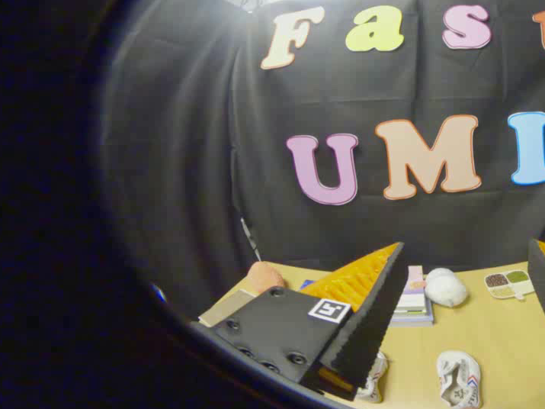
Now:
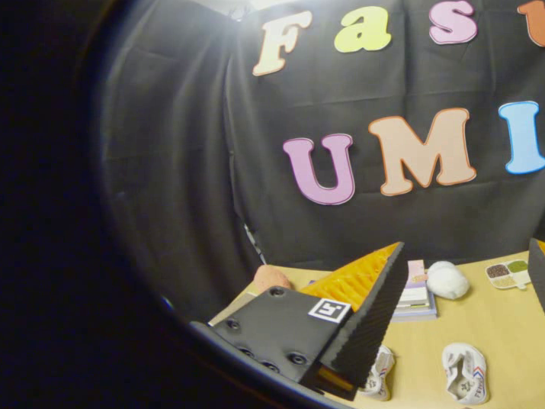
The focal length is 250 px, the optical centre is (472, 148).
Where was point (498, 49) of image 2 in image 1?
[510, 57]
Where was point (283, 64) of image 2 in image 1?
[292, 59]
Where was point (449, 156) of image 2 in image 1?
[455, 163]
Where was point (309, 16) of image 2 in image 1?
[321, 12]
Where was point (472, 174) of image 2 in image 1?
[477, 182]
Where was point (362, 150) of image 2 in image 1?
[367, 152]
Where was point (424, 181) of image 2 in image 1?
[429, 187]
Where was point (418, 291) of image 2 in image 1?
[416, 297]
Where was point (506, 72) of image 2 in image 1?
[517, 80]
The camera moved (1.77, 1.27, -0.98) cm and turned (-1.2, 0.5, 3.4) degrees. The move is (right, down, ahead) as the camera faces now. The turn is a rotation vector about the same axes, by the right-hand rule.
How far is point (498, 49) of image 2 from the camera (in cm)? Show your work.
Same point in image 1: (510, 57)
Lens distortion: too large to triangulate
Estimated depth ≈ 92.5 cm
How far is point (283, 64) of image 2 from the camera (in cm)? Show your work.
Same point in image 1: (292, 59)
Lens distortion: too large to triangulate
Estimated depth ≈ 74.3 cm
